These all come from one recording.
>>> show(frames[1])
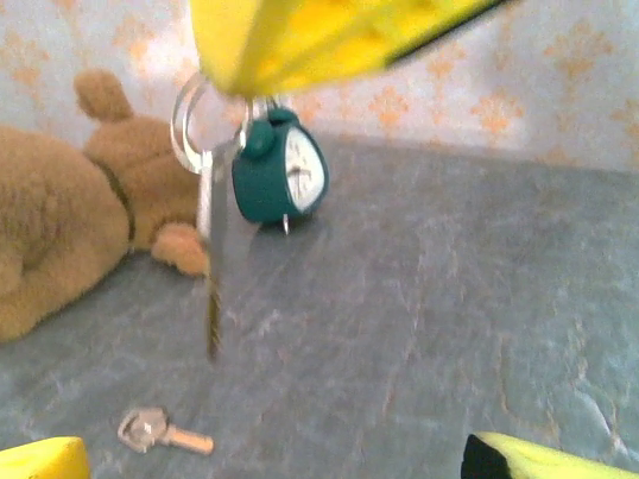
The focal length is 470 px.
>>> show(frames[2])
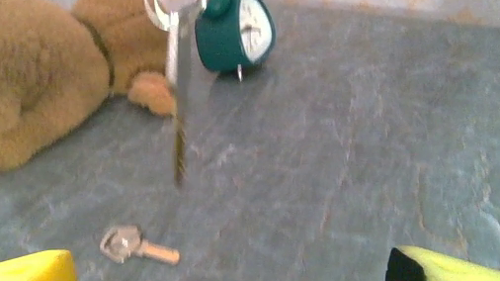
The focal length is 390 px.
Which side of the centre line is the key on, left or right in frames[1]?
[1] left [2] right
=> [1] left
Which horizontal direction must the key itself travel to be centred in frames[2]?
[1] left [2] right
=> [2] right
